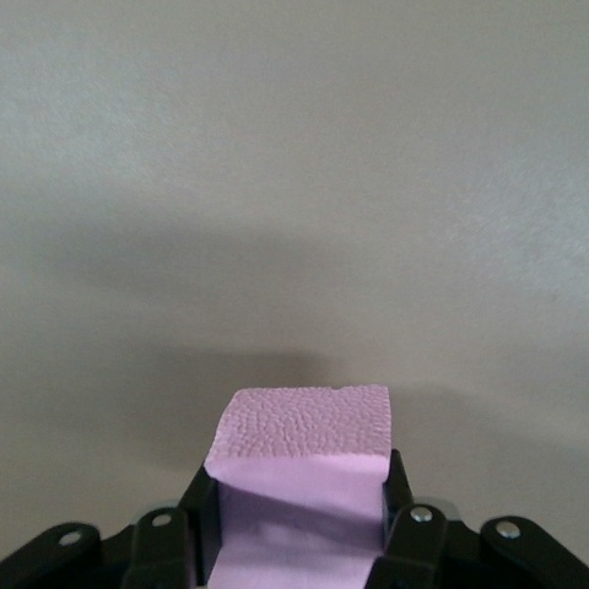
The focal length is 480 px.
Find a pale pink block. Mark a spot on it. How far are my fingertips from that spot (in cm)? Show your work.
Where the fingertips would meet: at (304, 469), depth ≈ 16.4 cm
Pale pink block: at (298, 457), depth ≈ 13.2 cm
Ahead = object depth − fingertip depth = 13.2 − 16.4 = -3.2 cm
Right of the fingertips ≈ 0.1 cm
Down from the fingertips ≈ -1.5 cm
Distance = √(ahead² + right² + down²) = √((-3.2)² + 0.1² + (-1.5)²) = 3.5 cm
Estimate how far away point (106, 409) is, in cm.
25.9
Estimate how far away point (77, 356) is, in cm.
25.6
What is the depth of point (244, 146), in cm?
23.7
